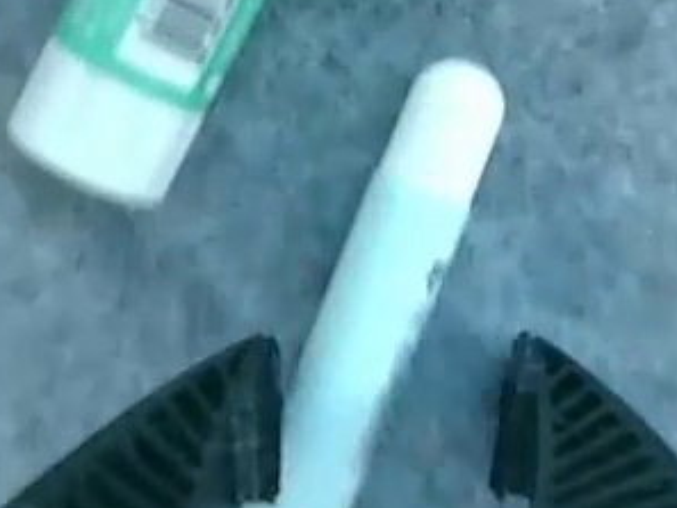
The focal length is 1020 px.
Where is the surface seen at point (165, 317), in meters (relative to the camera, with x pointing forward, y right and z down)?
(0.138, -0.023, 0.008)

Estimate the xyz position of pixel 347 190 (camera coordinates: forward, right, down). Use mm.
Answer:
(132, 1, -8)

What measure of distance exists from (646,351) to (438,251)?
2.8 cm

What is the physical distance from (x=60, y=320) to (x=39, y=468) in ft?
0.067

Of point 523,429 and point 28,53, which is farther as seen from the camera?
point 28,53

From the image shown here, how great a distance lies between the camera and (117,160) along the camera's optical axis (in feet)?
0.396

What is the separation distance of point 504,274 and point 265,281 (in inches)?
1.22

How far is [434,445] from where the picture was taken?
132 millimetres

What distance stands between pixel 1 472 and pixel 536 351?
0.076 metres

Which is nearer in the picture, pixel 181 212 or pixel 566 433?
pixel 566 433

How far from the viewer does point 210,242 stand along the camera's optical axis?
0.447 ft

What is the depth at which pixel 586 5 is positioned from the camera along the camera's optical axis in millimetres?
123

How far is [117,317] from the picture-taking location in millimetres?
140

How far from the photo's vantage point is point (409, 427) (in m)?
0.132

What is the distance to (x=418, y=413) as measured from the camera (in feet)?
0.433

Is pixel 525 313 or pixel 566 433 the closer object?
pixel 566 433

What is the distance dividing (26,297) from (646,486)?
0.279 feet

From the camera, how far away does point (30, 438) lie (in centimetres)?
14.4

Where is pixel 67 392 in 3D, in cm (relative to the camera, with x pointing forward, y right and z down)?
(14.2, -3.7, 1.9)

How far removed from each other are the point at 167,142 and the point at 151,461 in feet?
0.123

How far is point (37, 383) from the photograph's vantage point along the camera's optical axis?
14.3cm
